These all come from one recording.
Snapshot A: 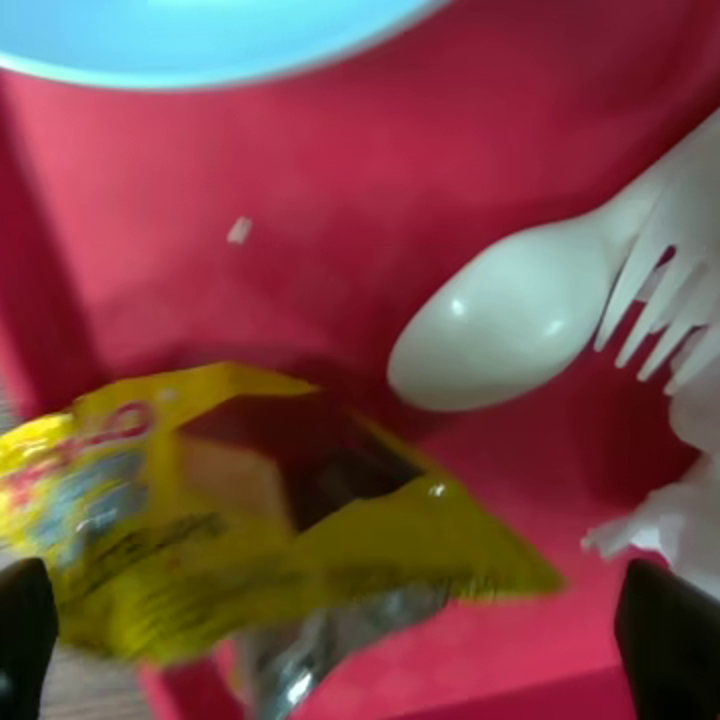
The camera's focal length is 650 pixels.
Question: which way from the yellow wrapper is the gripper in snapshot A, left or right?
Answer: Right

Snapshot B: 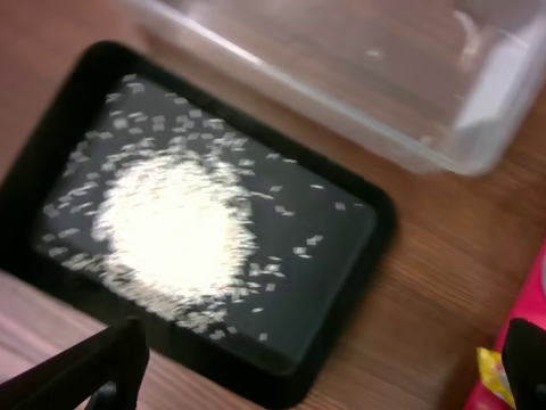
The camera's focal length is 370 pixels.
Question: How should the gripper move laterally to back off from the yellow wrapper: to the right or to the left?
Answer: Left

